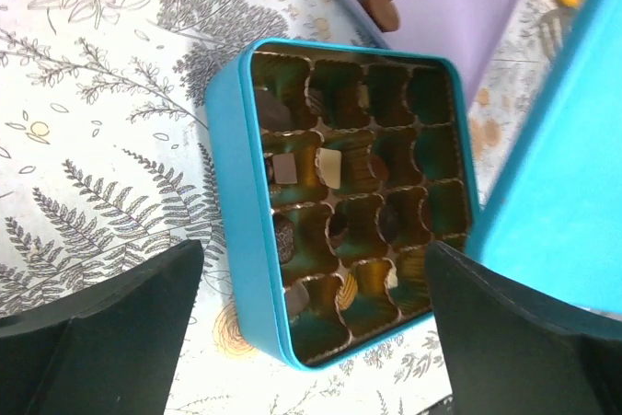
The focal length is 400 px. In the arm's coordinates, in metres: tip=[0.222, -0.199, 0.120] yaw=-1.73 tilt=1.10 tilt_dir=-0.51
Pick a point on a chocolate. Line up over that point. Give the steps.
Chocolate: pixel (275, 121)
Going straight down, the gripper lands at: (209, 246)
Error right in the picture ≈ 0.024 m
Error up in the picture ≈ 0.074 m
Picture right, in the arm's axes = (cos(yaw), sin(yaw)) = (cos(-1.73), sin(-1.73)) = (-0.159, -0.987)
Picture up, in the arm's axes = (-sin(yaw), cos(yaw)) = (0.987, -0.159)
Move = error right * picture right + error up * picture up = 0.024 * (-0.159, -0.987) + 0.074 * (0.987, -0.159) = (0.069, -0.035) m
New position = tip + move = (0.222, -0.199) + (0.069, -0.035) = (0.291, -0.234) m
Length of the move = sqrt(0.069^2 + (-0.035)^2) = 0.077 m
Lined up before the move (within 0.02 m)? 0.077 >= 0.02, so no
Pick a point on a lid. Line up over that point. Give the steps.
Lid: pixel (589, 230)
Going straight down, the gripper lands at: (209, 246)
Error right in the picture ≈ 0.144 m
Error up in the picture ≈ 0.009 m
Picture right, in the arm's axes = (cos(yaw), sin(yaw)) = (cos(-1.73), sin(-1.73)) = (-0.159, -0.987)
Picture up, in the arm's axes = (-sin(yaw), cos(yaw)) = (0.987, -0.159)
Move = error right * picture right + error up * picture up = 0.144 * (-0.159, -0.987) + 0.009 * (0.987, -0.159) = (-0.014, -0.144) m
New position = tip + move = (0.222, -0.199) + (-0.014, -0.144) = (0.208, -0.343) m
Length of the move = sqrt((-0.014)^2 + (-0.144)^2) = 0.145 m
Lined up before the move (within 0.02 m)? 0.145 >= 0.02, so no
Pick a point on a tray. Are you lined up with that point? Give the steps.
Tray: pixel (386, 111)
Going straight down, the gripper lands at: (209, 246)
Error right in the picture ≈ 0.113 m
Error up in the picture ≈ 0.097 m
Picture right, in the arm's axes = (cos(yaw), sin(yaw)) = (cos(-1.73), sin(-1.73)) = (-0.159, -0.987)
Picture up, in the arm's axes = (-sin(yaw), cos(yaw)) = (0.987, -0.159)
Move = error right * picture right + error up * picture up = 0.113 * (-0.159, -0.987) + 0.097 * (0.987, -0.159) = (0.078, -0.127) m
New position = tip + move = (0.222, -0.199) + (0.078, -0.127) = (0.300, -0.326) m
Length of the move = sqrt(0.078^2 + (-0.127)^2) = 0.149 m
Lined up (within 0.02 m)? 0.149 >= 0.02, so no
